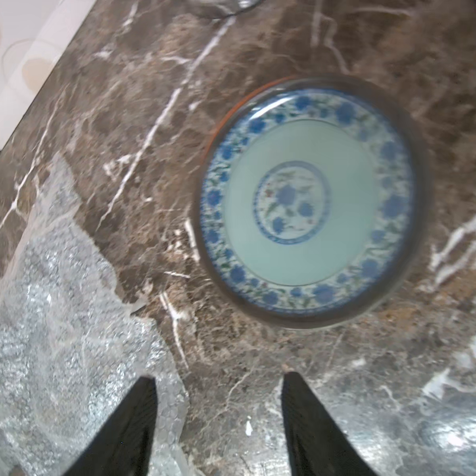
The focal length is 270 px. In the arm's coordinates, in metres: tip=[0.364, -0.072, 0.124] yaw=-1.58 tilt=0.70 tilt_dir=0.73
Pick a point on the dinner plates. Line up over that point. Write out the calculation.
Dinner plates: at (308, 198)
Spot straight below the gripper: (286, 326)
Gap right in the image ≈ 0.012 m
Gap up in the image ≈ 0.077 m
Image right, in the arm's axes = (cos(yaw), sin(yaw)) = (cos(-1.58), sin(-1.58)) = (-0.009, -1.000)
Image up, in the arm's axes = (-sin(yaw), cos(yaw)) = (1.000, -0.009)
Move = gap right × image right + gap up × image up = 0.012 × (-0.009, -1.000) + 0.077 × (1.000, -0.009) = (0.077, -0.013) m
Target = tip + move = (0.364, -0.072) + (0.077, -0.013) = (0.441, -0.085) m
Length of the move = √(0.077² + (-0.013)²) = 0.078 m
Lined up before moving (within 0.02 m)? 0.078 ≥ 0.02, so no
